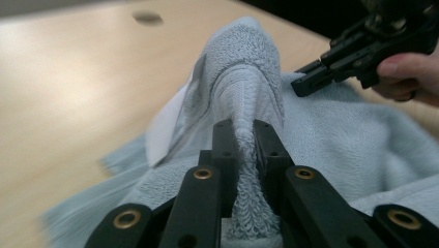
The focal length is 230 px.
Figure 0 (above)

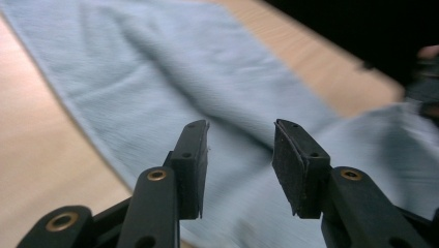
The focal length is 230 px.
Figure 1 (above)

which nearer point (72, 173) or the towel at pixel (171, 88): point (72, 173)
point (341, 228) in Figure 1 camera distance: 6.4 centimetres
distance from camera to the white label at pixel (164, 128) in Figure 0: 21.0 centimetres
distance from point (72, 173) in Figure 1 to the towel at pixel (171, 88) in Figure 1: 12.6 centimetres
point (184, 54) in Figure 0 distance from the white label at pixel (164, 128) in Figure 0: 16.9 centimetres
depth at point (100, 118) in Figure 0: 22.6 centimetres
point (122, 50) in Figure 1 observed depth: 26.4 centimetres
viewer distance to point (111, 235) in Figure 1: 6.1 centimetres
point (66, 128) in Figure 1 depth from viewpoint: 17.9 centimetres
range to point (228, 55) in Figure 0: 16.5 centimetres
